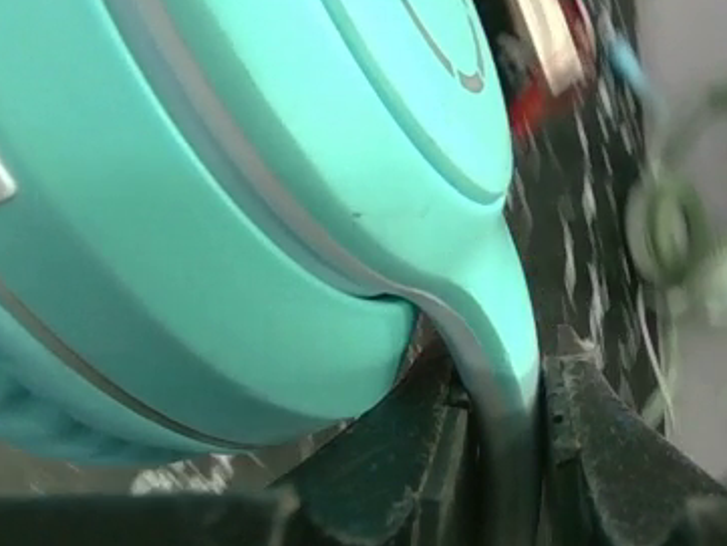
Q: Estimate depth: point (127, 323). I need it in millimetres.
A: 89
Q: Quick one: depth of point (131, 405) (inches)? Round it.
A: 4
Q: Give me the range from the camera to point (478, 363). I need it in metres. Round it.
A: 0.11
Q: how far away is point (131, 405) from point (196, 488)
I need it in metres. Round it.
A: 0.41
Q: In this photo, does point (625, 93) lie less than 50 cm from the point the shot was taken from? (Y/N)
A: N.
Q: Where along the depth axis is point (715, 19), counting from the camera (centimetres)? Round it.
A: 86
